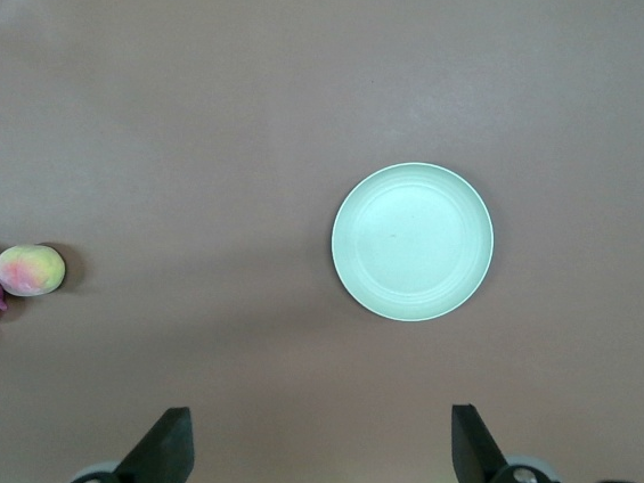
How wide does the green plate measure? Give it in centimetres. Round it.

23 cm

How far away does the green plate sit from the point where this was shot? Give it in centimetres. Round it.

64 cm

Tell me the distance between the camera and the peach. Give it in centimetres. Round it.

61 cm

